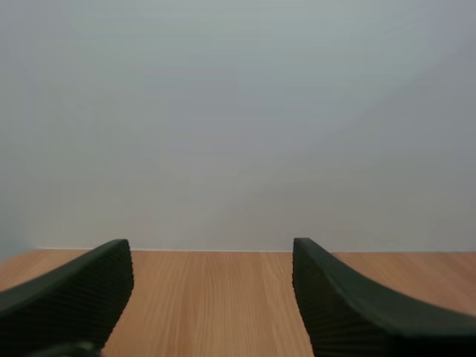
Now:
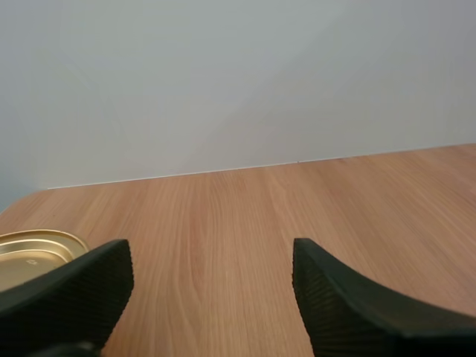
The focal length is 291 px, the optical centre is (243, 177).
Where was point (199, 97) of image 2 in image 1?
[208, 181]
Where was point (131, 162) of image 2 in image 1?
[132, 232]
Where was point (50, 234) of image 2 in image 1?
hidden
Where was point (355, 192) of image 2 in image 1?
hidden
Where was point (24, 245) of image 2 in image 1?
hidden
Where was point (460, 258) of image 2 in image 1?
out of view
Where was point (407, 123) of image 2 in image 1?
[399, 226]
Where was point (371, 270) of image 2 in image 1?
out of view
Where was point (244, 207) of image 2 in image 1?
[237, 295]
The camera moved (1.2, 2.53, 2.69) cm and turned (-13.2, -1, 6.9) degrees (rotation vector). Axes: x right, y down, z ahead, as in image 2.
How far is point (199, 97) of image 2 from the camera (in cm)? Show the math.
Same point in image 1: (208, 181)
Lens distortion: small
Without the rotation = (208, 181) rotated by (13.2, 1, -6.9) degrees = (209, 117)
Shift in y = 117 - 97 = 20 px
Pixels from centre = 117 - 177 = -60 px
Depth = (focal length * move down - pixels from centre * move ahead) / shift = (291 * 2.53 - (-60) * 2.69) / 20 = (736.23 - (-161.4)) / 20 = 897.63 / 20 = 44.9 cm
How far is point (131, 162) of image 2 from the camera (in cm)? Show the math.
Same point in image 1: (132, 232)
Lens distortion: small
Without the rotation = (132, 232) rotated by (13.2, 1, -6.9) degrees = (143, 177)
Shift in y = 177 - 162 = 15 px
Pixels from centre = 177 - 177 = 0 px
Depth = (focal length * move down - pixels from centre * move ahead) / shift = (291 * 2.53 - 0 * 2.69) / 15 = (736.23 - 0) / 15 = 736.23 / 15 = 49.1 cm
